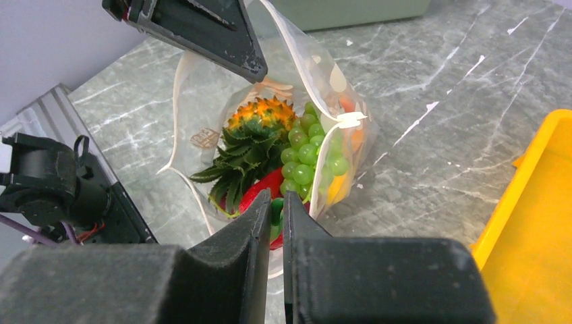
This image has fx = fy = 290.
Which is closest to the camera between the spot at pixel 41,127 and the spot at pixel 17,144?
The spot at pixel 17,144
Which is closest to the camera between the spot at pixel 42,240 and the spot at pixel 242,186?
The spot at pixel 242,186
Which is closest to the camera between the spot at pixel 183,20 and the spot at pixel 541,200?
The spot at pixel 183,20
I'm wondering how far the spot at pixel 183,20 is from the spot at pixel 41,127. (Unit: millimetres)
537 millimeters
